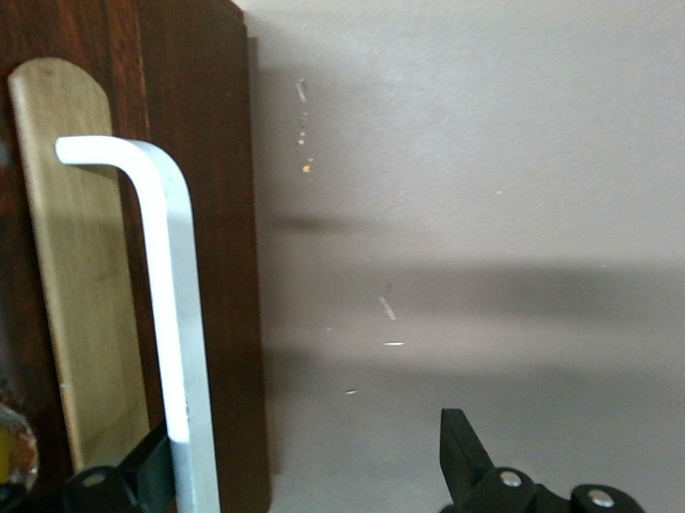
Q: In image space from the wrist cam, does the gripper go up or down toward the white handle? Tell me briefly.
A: Direction: up.
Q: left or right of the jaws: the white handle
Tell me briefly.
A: Left for the white handle.
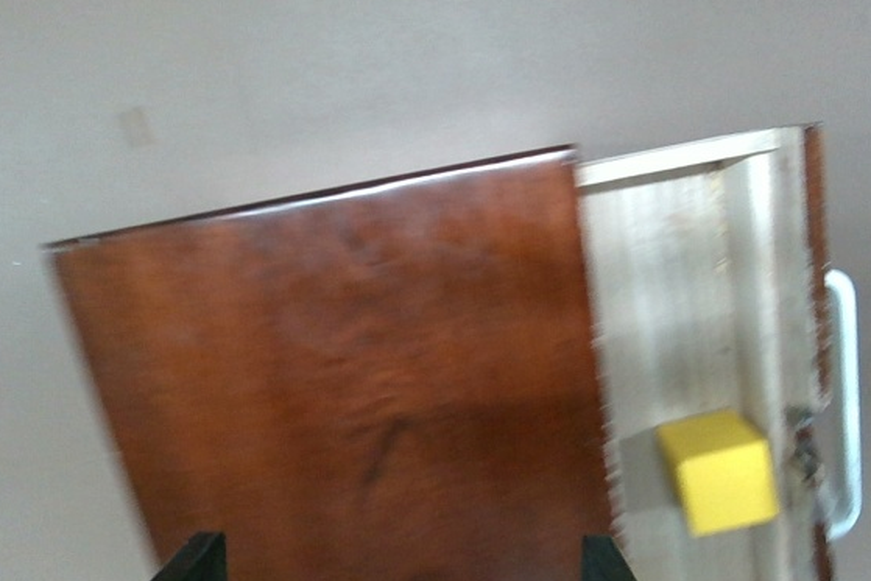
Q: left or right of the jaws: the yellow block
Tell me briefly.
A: Right for the yellow block.
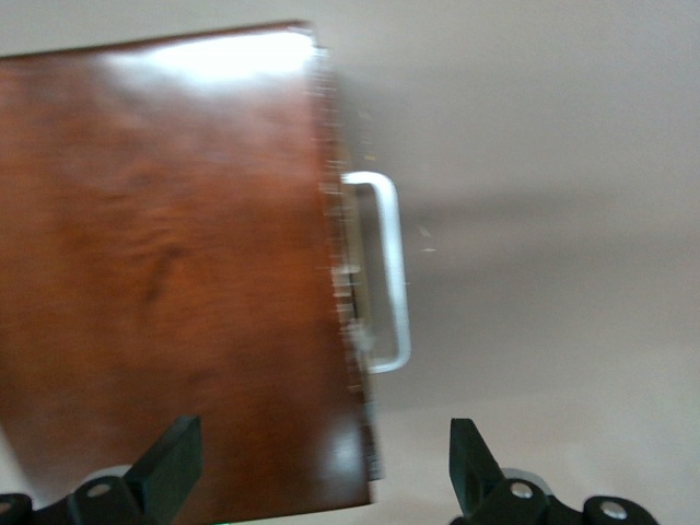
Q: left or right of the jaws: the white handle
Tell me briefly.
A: Right for the white handle.
